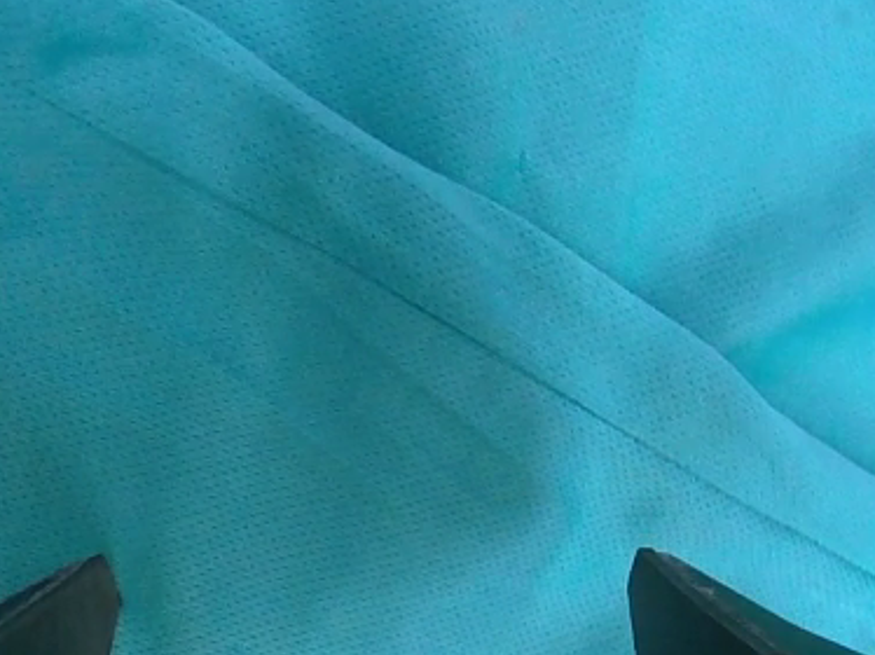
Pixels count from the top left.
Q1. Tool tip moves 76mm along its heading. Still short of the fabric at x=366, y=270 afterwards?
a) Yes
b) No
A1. b

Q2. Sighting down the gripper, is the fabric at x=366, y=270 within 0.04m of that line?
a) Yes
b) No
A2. a

